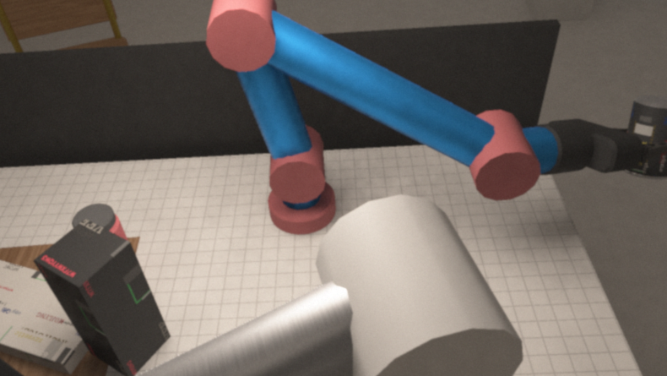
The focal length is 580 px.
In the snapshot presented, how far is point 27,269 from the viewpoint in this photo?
830 mm

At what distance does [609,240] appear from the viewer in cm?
204.6

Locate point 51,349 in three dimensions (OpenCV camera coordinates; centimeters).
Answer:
(-35.8, 20.5, 72.9)

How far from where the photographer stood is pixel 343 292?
263 mm

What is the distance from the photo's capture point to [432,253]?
257mm

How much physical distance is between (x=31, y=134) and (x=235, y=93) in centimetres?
38.9

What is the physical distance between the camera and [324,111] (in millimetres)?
1023

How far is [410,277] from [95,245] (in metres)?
0.490

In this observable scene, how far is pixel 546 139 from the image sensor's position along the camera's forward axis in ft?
2.455

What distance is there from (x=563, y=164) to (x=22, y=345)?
0.738 meters

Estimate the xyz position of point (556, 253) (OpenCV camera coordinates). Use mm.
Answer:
(321, 95, 837)

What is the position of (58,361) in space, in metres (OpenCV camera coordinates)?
(-0.343, 0.216, 0.715)

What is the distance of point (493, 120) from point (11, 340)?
68.3 centimetres

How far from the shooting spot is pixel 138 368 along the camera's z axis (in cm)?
72.7

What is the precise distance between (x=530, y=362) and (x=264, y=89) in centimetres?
47.3

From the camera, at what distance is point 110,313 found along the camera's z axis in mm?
648

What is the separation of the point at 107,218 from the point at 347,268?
1.977 ft

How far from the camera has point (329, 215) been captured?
890mm
